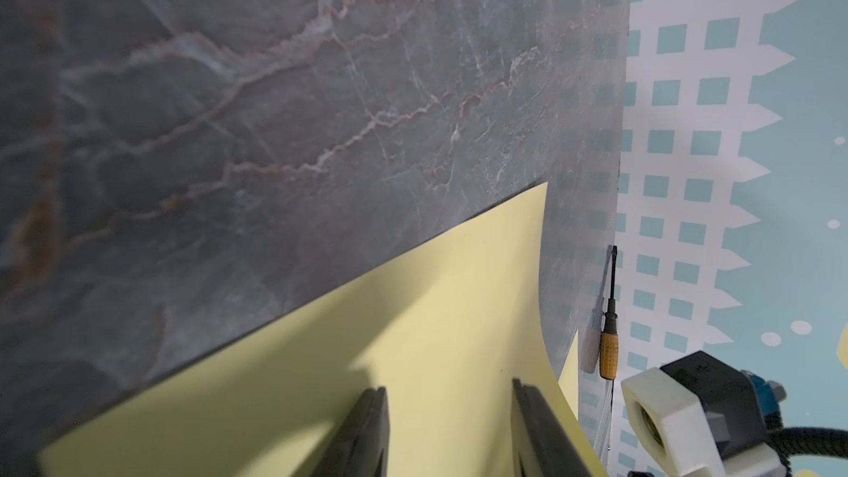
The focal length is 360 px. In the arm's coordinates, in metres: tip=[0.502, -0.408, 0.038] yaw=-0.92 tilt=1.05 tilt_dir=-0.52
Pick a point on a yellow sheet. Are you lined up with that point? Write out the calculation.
Yellow sheet: at (177, 466)
Spot straight below the gripper: (398, 392)
Gap right in the picture: about -0.054 m
Gap up in the picture: about 0.016 m, ignoring height (the point only appears below the landing spot because of the viewpoint)
Picture right, in the arm's axes = (cos(yaw), sin(yaw)) = (cos(-0.92), sin(-0.92)) = (0.606, -0.796)
Picture up, in the arm's axes = (-sin(yaw), cos(yaw)) = (0.796, 0.606)
Move = gap right * picture right + gap up * picture up = -0.054 * (0.606, -0.796) + 0.016 * (0.796, 0.606) = (-0.020, 0.053) m
Goal = tip + move = (0.502, -0.408) + (-0.020, 0.053) = (0.482, -0.355) m
Length of the move = sqrt((-0.020)^2 + 0.053^2) = 0.057 m
Lined up (within 0.02 m)? 0.057 >= 0.02, so no
